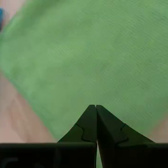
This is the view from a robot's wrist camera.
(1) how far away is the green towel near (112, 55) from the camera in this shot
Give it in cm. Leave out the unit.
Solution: 13.9
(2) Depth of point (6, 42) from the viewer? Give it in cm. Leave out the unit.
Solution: 19.5
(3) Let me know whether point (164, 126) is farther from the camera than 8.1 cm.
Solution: yep
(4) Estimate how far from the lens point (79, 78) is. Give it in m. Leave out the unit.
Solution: 0.149
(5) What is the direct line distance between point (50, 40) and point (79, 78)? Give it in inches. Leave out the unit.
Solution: 2.4
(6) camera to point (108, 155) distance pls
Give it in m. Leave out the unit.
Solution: 0.072
